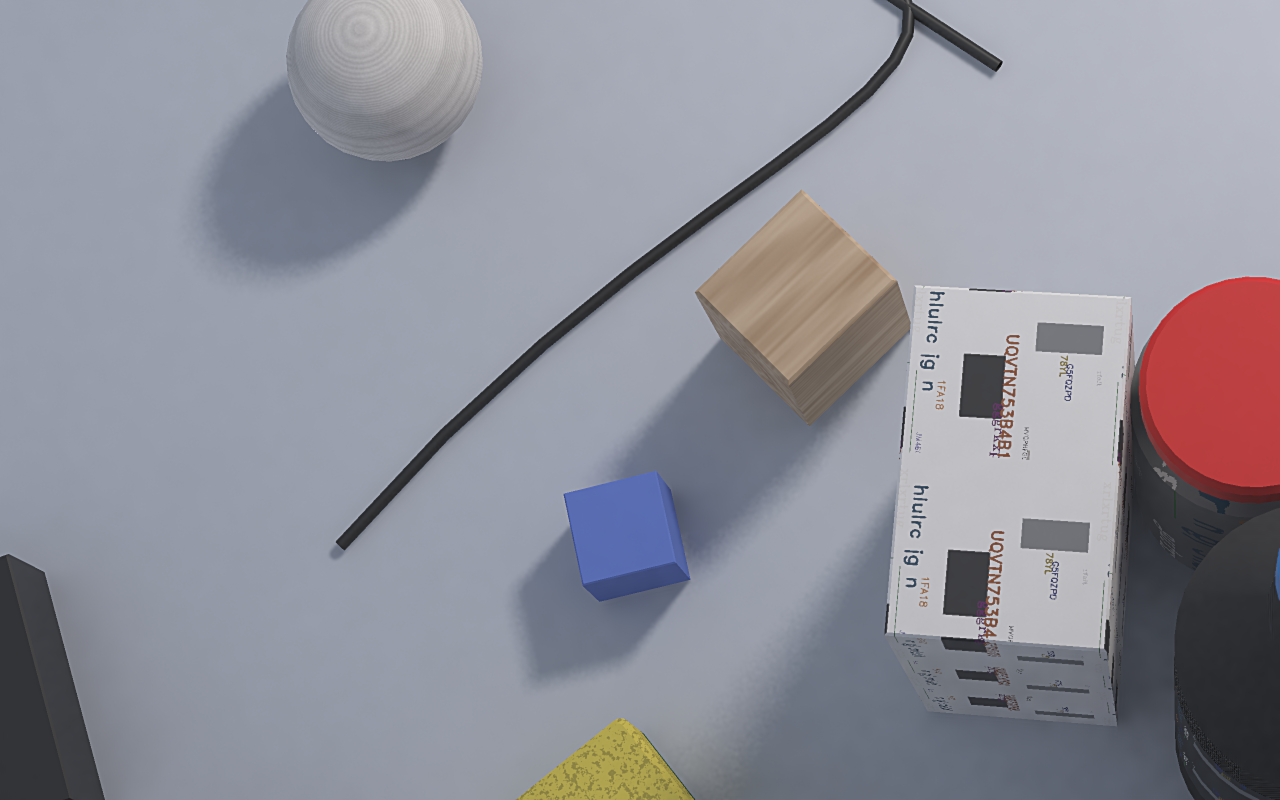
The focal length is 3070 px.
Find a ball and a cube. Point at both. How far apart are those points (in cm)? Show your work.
Ball: pixel (384, 73), depth ≈ 101.5 cm
Cube: pixel (626, 536), depth ≈ 99.6 cm
Difference in the image plane ≈ 17.2 cm
Depth difference = 101.5 - 99.6 = 1.9 cm
Distance = sqrt(difference in the image plane^2 + depth difference^2) = sqrt(17.2^2 + 1.9^2) = 17.3 cm
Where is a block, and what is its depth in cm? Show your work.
Location: (805, 307)
Opposite edges: (747, 363), (864, 250)
Size in the image = sqrt((864 - 747)^2 + (363 - 250)^2) = 163 px
Physical size ≈ 5.5 cm
Distance from the camera = focal length * physical size / size in the image = 3070 * 5.5 / 163 = 103.6 cm
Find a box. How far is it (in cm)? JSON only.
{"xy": [1014, 504], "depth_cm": 85.1}
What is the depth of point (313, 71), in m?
1.023
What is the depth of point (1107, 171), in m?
1.030
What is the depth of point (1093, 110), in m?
1.036
